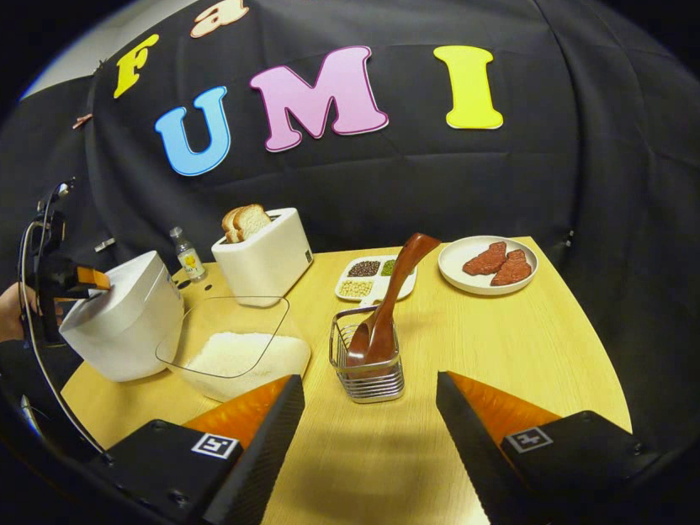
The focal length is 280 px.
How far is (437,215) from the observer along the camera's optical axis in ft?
2.43

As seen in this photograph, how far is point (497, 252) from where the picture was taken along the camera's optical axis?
20.05 inches

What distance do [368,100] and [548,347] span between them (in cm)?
74.1

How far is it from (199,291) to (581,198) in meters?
1.21

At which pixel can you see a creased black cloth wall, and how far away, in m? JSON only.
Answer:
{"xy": [585, 204], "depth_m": 0.578}

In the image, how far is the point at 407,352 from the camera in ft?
1.20

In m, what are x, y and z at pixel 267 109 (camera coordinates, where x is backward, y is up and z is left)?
(-0.645, 0.501, 0.247)

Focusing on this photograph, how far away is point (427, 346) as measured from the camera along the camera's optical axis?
0.37m

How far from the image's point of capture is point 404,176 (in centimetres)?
69.9

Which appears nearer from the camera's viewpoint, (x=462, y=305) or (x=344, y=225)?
(x=462, y=305)

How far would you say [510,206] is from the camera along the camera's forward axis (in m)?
0.68

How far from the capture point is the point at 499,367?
0.966ft

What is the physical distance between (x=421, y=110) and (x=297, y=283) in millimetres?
598

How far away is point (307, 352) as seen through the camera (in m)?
0.39

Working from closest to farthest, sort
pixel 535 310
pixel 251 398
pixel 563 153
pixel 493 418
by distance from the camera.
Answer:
pixel 493 418
pixel 251 398
pixel 535 310
pixel 563 153

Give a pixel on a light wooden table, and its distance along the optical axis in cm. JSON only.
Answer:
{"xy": [499, 347], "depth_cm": 32.4}

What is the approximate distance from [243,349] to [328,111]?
684 mm

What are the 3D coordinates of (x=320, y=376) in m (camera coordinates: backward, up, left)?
(-0.356, -0.185, 0.044)

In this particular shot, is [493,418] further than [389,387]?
No
